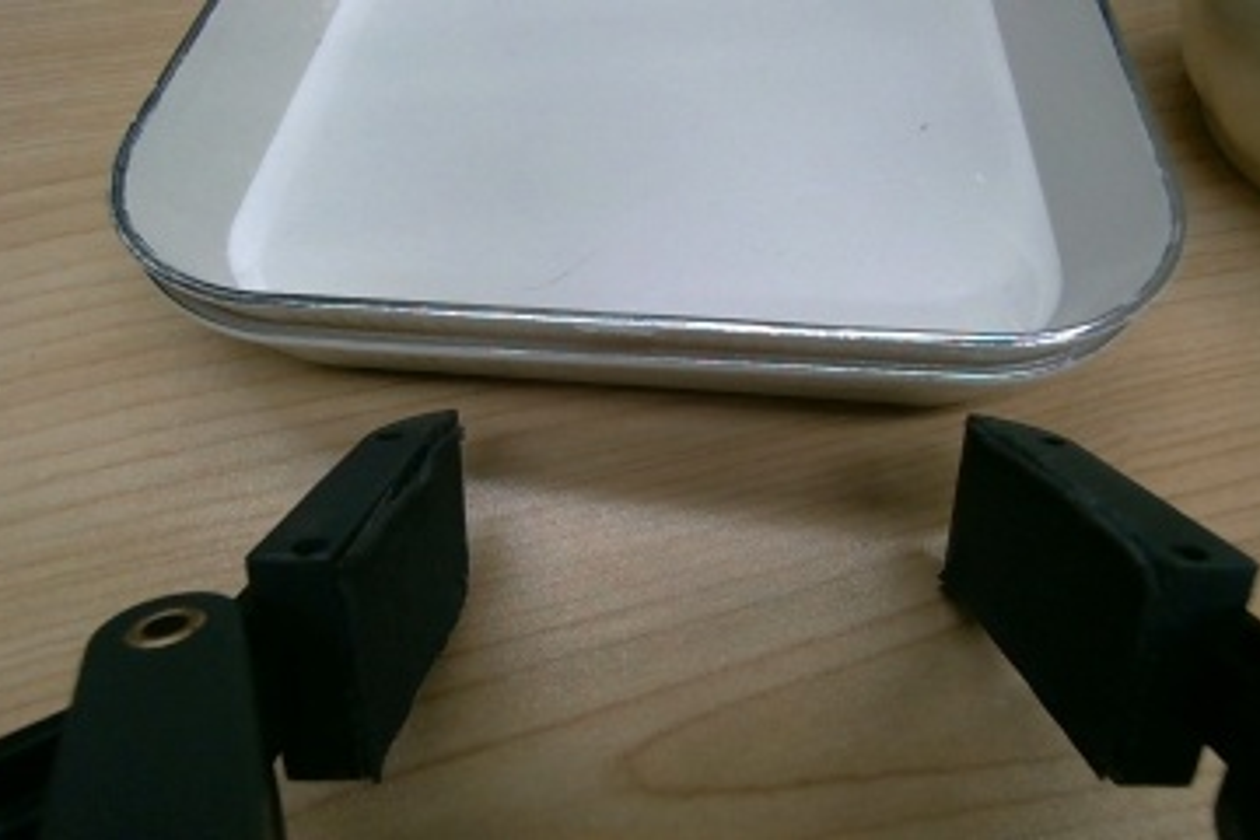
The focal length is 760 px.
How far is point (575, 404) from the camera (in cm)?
11.9
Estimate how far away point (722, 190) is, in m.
0.133
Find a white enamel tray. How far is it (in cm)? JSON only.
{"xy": [782, 197], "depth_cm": 13.2}
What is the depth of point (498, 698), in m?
0.098
